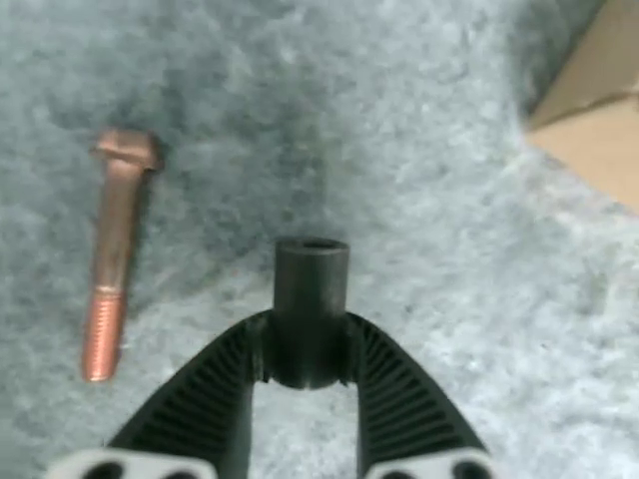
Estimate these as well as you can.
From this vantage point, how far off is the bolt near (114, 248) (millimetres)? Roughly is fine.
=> ~128 mm
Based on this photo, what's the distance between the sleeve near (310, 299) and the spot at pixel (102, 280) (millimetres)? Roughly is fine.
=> ~69 mm
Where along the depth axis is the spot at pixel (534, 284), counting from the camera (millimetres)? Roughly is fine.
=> ~146 mm
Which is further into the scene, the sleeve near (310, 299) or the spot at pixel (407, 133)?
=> The spot at pixel (407, 133)
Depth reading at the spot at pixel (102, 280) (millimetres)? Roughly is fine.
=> ~129 mm
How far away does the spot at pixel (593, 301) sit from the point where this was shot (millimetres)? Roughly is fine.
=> ~147 mm
